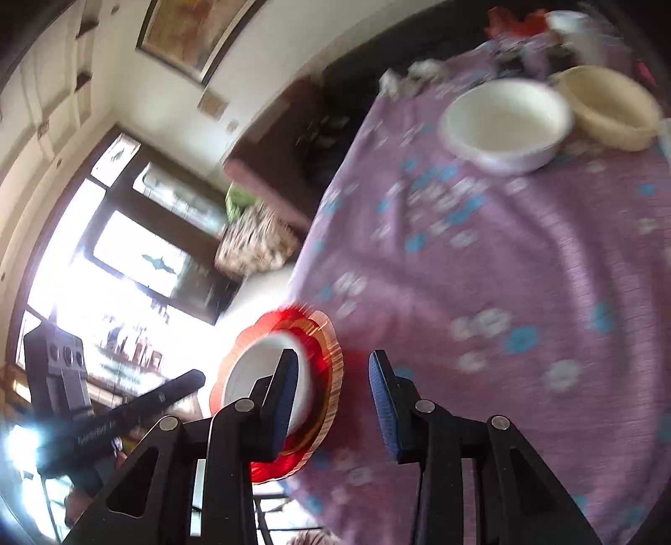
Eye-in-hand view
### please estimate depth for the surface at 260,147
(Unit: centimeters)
The surface at 260,147 sits about 117.2 cm away.

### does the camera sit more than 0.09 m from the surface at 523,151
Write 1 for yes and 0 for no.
1

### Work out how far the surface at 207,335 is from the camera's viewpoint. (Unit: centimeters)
The camera is 291.3 cm from the surface at 207,335.

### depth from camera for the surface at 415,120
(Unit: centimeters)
35.7 cm.

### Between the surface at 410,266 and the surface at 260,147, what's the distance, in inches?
My estimate is 49.7 in.

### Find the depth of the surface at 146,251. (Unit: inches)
Close to 94.6 in.

